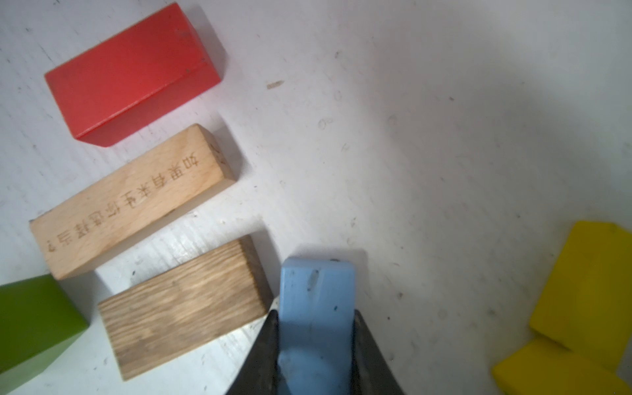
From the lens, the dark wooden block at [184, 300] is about 8.4cm away.
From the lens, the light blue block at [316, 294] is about 8.5cm away.
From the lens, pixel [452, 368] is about 9.7cm away.
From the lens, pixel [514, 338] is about 9.7cm away.
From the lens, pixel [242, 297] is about 8.4cm away.
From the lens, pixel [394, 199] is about 10.1cm away.
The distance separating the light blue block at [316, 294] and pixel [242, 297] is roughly 2.8cm.
